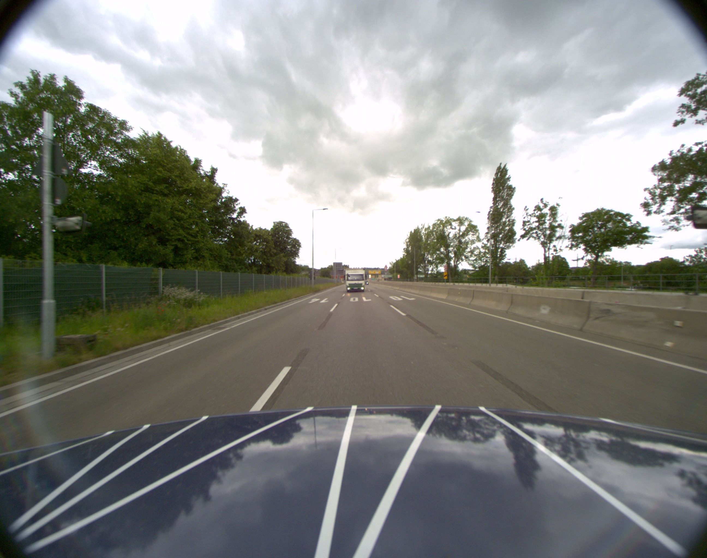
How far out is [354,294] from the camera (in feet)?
86.7

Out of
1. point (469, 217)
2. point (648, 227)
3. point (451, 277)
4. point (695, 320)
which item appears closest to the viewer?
point (695, 320)

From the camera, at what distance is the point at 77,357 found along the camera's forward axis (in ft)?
16.1

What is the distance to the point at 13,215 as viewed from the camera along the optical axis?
11.2m

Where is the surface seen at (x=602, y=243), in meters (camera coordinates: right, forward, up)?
(24.59, 24.69, 3.79)

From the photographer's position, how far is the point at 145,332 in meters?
7.22

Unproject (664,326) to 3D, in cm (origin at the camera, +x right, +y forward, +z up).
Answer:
(611, 491, -89)

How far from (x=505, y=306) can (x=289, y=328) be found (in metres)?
8.82

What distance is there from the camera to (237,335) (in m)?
8.06

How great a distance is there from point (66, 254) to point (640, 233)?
43.4 metres

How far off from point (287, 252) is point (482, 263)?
39503 mm

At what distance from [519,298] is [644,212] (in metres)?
21.7

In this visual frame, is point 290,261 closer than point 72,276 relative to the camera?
No

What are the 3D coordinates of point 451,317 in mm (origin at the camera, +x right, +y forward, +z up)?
(3993, 10265, -1472)

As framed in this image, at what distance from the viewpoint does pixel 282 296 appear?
20.5 metres

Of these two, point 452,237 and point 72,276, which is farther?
point 452,237

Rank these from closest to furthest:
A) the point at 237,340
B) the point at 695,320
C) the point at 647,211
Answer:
the point at 695,320 → the point at 237,340 → the point at 647,211

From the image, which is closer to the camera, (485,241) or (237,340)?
(237,340)

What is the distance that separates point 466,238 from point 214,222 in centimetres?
5293

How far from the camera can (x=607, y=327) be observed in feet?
19.6

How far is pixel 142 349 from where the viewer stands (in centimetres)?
609

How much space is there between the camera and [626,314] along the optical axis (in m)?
5.61

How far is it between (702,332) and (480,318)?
5599 mm
